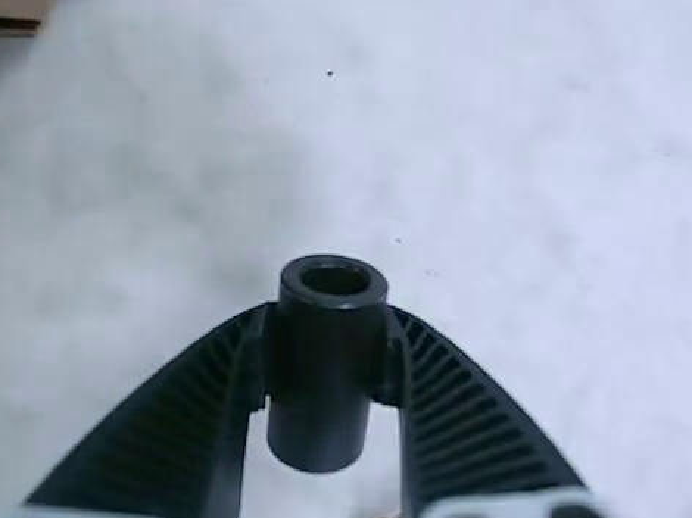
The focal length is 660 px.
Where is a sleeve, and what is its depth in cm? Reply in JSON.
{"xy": [327, 384], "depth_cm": 11.6}
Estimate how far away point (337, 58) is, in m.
0.131
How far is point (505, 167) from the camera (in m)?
0.136
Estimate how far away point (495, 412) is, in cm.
9.7
